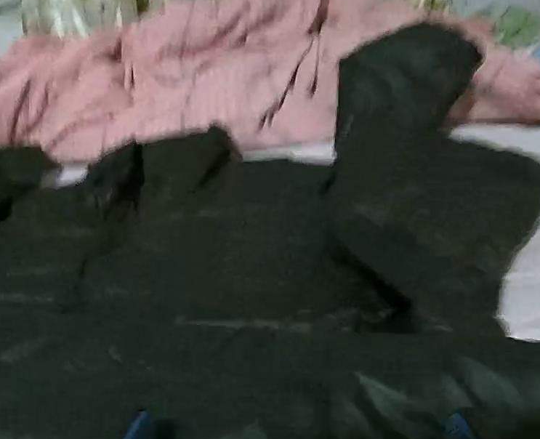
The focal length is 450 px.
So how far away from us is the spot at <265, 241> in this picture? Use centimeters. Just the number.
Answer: 30.6
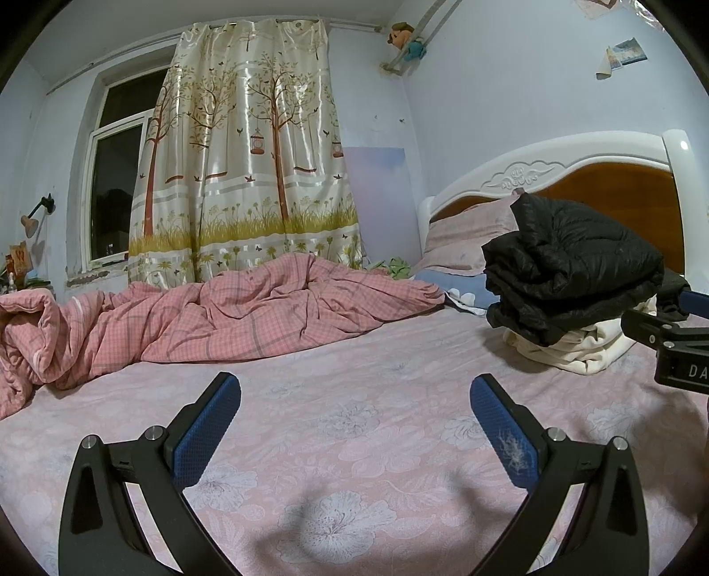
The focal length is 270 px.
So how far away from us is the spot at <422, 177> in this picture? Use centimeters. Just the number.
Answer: 154.3
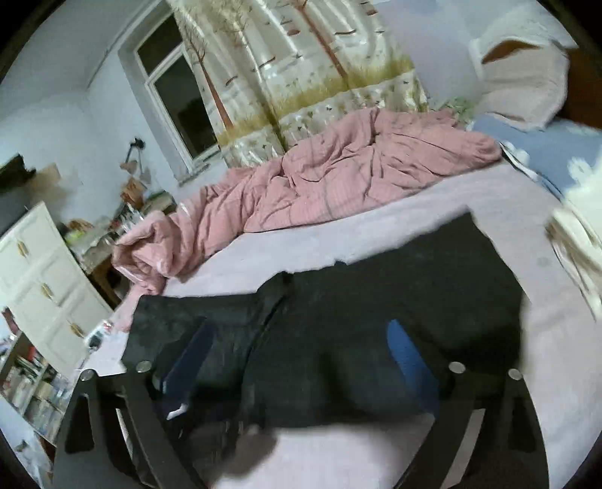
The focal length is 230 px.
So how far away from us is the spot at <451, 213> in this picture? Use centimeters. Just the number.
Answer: 36.0
